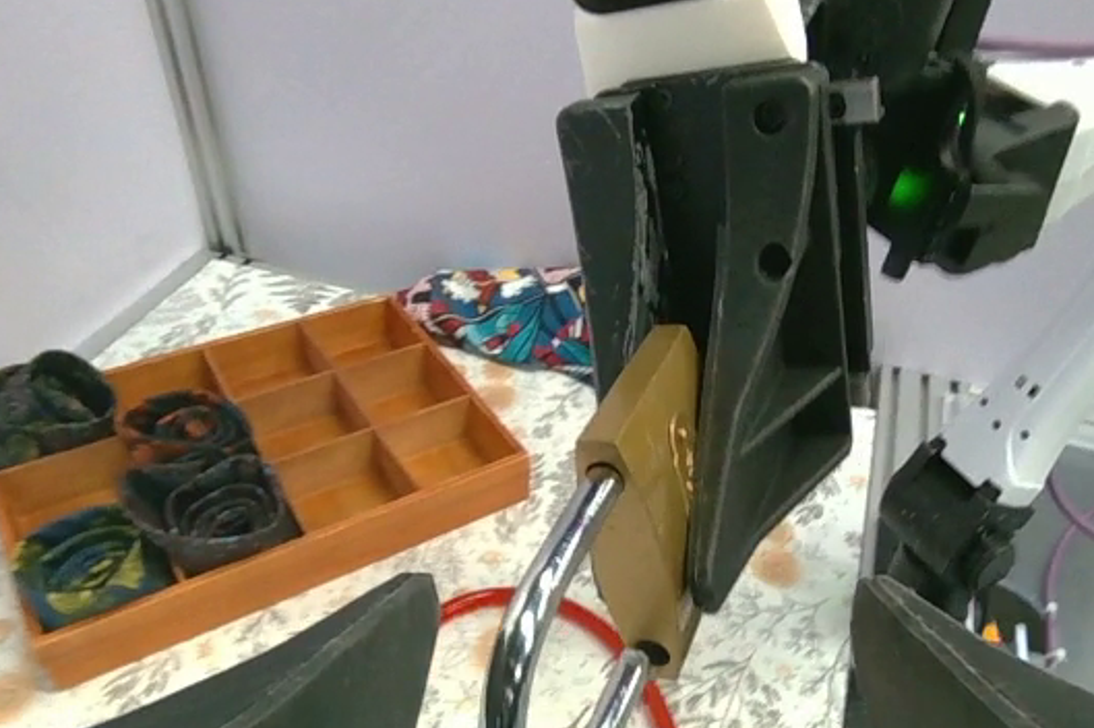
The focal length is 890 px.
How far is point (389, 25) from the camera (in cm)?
80.4
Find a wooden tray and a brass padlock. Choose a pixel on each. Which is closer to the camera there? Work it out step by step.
Wooden tray: at (398, 460), depth: about 68.0 cm
Brass padlock: at (635, 443), depth: about 17.8 cm
Comparison: 17.8 < 68.0
Answer: brass padlock
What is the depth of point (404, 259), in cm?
96.4
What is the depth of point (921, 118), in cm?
30.9
